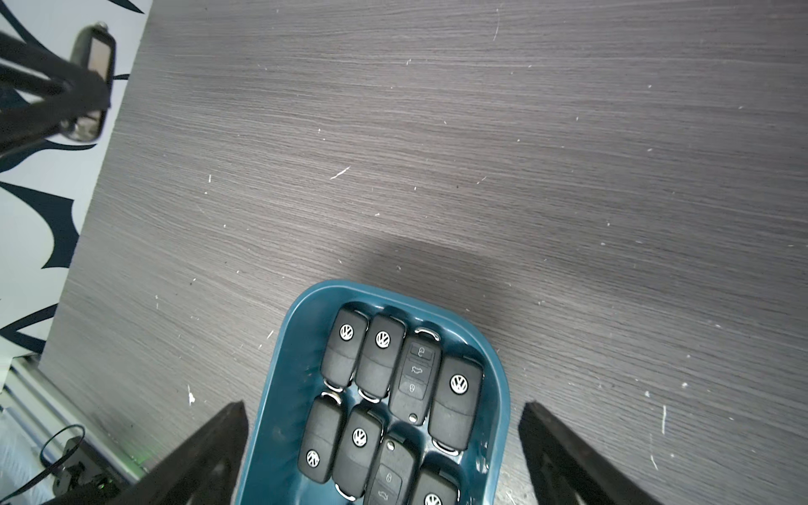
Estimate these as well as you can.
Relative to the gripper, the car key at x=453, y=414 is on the right.
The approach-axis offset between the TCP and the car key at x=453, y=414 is 7.6 cm.
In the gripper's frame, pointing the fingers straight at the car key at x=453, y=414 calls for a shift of 4.4 cm right and 10.6 cm down.
